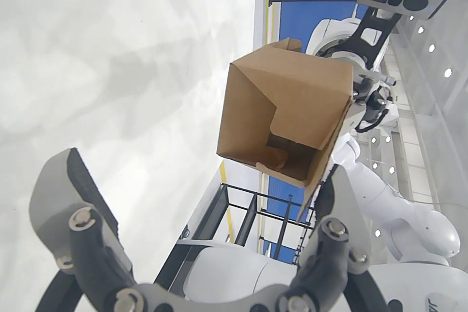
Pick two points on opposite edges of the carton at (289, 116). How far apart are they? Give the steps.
Real size ≈ 8.3 cm
Opposite edges: (225, 90), (338, 136)
Size in pixels = √((338 - 225)² + (136 - 90)²) = 122 px
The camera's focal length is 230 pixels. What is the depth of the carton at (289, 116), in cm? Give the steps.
Depth = focal length · real size / size in pixels = 230 · 8.3 / 122 = 15.6 cm
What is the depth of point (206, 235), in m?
2.181
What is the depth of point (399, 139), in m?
5.068
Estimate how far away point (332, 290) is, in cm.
6.4
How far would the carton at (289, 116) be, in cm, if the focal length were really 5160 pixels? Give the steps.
Depth = focal length · real size / size in pixels = 5160 · 8.3 / 122 = 351.0 cm
